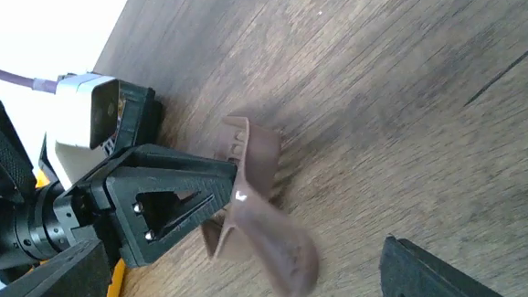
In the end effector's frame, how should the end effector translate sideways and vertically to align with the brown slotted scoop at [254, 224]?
0.3 inches to the right and 2.3 inches down
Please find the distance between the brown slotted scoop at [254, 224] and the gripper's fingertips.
4.1 inches
